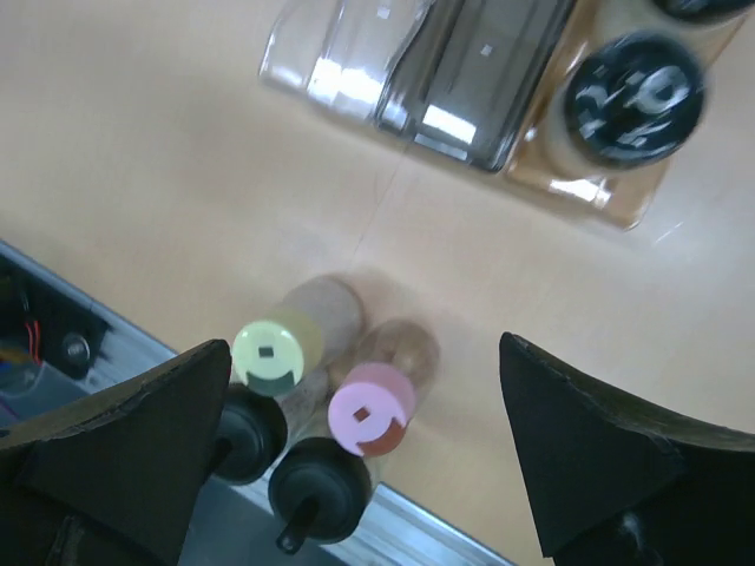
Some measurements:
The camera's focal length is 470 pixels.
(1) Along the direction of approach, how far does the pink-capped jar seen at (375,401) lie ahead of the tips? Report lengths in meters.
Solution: Something like 0.037 meters.
